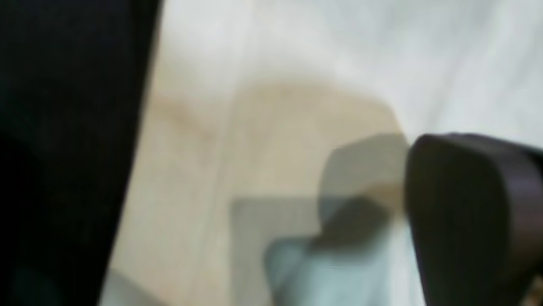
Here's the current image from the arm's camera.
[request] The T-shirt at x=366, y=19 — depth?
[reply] 12.1cm
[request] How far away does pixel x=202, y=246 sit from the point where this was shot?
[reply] 11.9cm
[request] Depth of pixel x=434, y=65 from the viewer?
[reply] 12.4cm
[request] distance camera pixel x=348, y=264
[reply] 12.4cm
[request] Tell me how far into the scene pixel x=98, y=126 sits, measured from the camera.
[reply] 11.7cm
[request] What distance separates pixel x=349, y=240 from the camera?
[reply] 12.3cm
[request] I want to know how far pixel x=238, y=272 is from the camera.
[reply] 12.1cm
